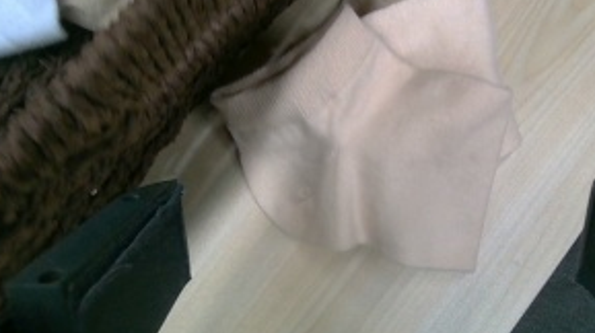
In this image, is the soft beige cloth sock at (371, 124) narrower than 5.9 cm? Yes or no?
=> no
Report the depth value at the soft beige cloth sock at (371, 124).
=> 16.8 cm
